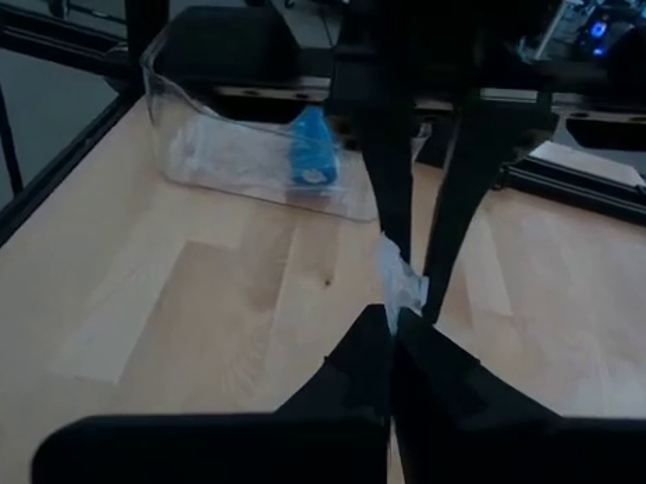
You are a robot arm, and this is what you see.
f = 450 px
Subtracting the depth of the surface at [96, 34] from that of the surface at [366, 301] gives -19 cm.
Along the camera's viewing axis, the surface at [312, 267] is 39 cm out.
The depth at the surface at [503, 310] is 41 cm.
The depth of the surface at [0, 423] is 25 cm.
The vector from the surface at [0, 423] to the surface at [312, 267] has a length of 23 cm.
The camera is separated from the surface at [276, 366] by 32 cm.
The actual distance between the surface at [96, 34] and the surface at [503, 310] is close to 58 cm.
